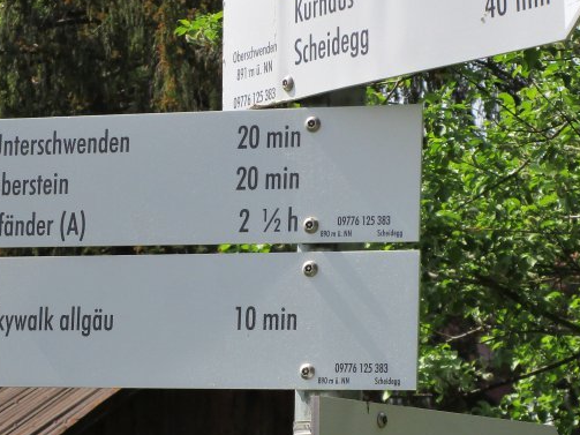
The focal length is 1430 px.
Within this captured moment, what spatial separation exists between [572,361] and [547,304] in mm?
439

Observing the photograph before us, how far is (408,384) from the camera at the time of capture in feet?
10.1

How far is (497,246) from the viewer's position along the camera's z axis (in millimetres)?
8714

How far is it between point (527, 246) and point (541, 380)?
116 cm

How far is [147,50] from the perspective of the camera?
14.3 m

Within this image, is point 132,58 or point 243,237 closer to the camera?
point 243,237

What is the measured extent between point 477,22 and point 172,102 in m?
10.4

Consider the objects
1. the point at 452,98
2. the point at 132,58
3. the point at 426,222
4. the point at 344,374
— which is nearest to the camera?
the point at 344,374

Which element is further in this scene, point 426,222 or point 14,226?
point 426,222

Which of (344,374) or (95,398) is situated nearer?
(344,374)

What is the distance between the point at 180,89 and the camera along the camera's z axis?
1347 cm

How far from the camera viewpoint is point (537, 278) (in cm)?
918

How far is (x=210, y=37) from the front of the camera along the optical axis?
33.4ft

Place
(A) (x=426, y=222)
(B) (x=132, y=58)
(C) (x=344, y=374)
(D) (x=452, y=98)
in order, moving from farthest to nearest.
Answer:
(B) (x=132, y=58), (D) (x=452, y=98), (A) (x=426, y=222), (C) (x=344, y=374)

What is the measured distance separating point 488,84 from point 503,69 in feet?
0.77

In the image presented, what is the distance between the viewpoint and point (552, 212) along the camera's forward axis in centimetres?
886

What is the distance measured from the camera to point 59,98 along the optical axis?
48.4ft

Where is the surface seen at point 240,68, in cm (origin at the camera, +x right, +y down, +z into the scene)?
(-12, -37, 360)

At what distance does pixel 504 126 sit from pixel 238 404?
8.21ft

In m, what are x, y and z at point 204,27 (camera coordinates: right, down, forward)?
(-0.61, -1.36, 10.29)

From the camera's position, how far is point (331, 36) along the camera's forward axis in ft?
11.0

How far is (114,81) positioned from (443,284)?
24.1 ft

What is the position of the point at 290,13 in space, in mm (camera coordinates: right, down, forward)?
(0, -496, 3493)
